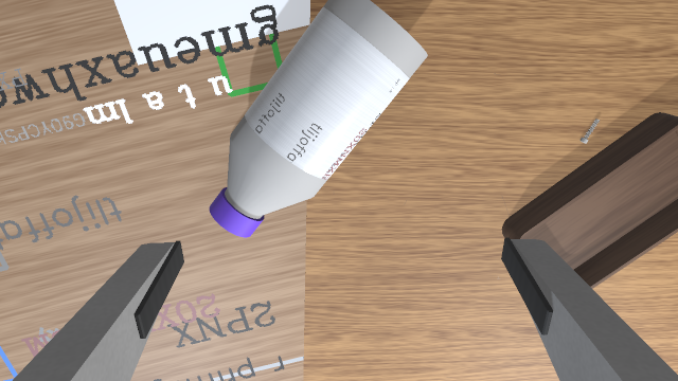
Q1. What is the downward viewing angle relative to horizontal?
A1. 68 deg

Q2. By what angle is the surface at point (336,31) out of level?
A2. 40 deg

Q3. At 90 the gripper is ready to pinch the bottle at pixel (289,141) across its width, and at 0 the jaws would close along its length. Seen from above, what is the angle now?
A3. 51 deg

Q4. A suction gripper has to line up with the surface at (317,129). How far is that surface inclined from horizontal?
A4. 4 deg

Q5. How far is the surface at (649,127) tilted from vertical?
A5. 0 deg

